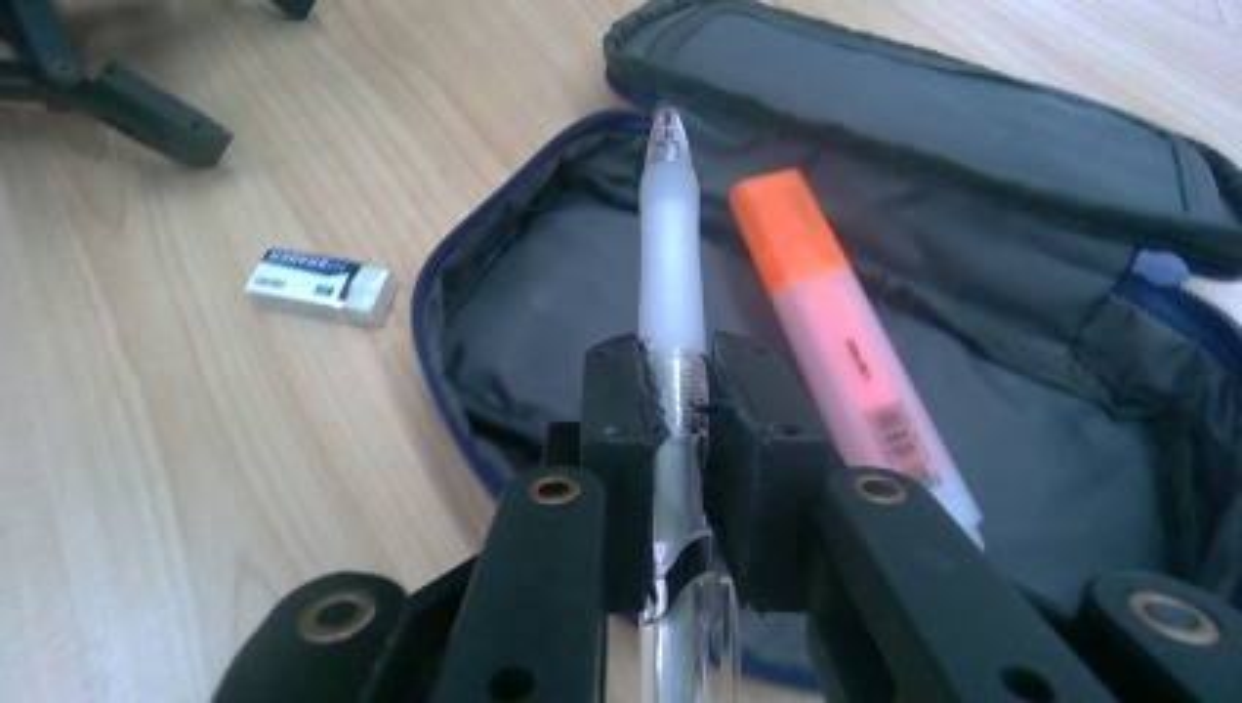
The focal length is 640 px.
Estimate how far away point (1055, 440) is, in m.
0.179
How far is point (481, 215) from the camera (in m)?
0.179
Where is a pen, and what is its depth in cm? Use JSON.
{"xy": [686, 622], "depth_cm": 8.3}
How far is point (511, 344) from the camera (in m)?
0.189
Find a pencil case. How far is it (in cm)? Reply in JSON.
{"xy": [1038, 218], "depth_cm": 18.8}
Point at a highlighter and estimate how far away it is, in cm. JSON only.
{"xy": [886, 437], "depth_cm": 16.1}
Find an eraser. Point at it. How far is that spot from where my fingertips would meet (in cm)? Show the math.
Where the fingertips would meet: pixel (670, 388), depth ≈ 11.2 cm
Eraser: pixel (309, 285), depth ≈ 20.1 cm
Forward = object depth − fingertip depth = 20.1 − 11.2 = 8.9 cm
Right of the fingertips ≈ -10.7 cm
Down from the fingertips ≈ -2.7 cm
Straight-line distance = √(forward² + right² + down²) = √(8.9² + (-10.7)² + (-2.7)²) = 14.2 cm
